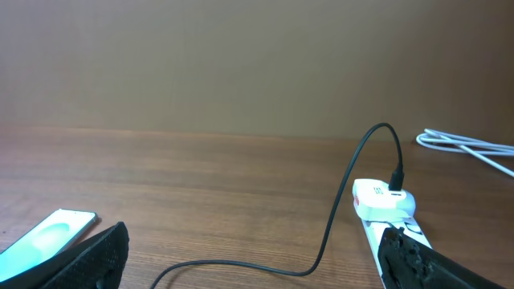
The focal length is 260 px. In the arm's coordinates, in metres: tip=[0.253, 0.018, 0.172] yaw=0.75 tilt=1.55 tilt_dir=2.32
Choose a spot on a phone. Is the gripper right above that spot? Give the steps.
Phone: at (50, 237)
Where the gripper would land: below the picture
Gap right in the picture: about -0.259 m
Gap up in the picture: about 0.175 m
Picture right, in the arm's axes = (cos(yaw), sin(yaw)) = (cos(0.75), sin(0.75)) = (0.732, 0.682)
Picture up, in the arm's axes = (-sin(yaw), cos(yaw)) = (-0.682, 0.732)
Move = gap right * picture right + gap up * picture up = -0.259 * (0.732, 0.682) + 0.175 * (-0.682, 0.732) = (-0.309, -0.049) m
Goal = tip + move = (0.253, 0.018) + (-0.309, -0.049) = (-0.056, -0.031) m
Distance to move = sqrt((-0.309)^2 + (-0.049)^2) = 0.313 m
Lined up (within 0.02 m)? 0.313 >= 0.02, so no
